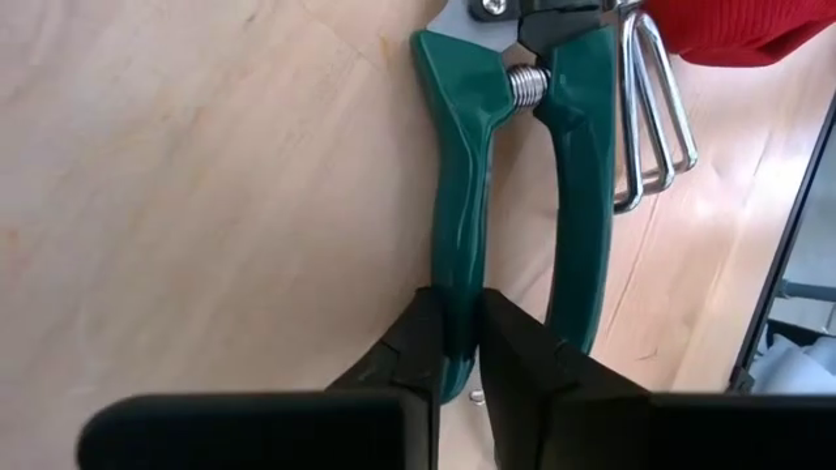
1. What distance separates the shears near column 456, row 282 from the camera (millimeters)?
It's about 90 millimetres away.
2. With depth held fixed, what translation aligns the gripper with the shears near column 456, row 282 (millimeters)?
The offset is 3 millimetres to the left and 16 millimetres up.
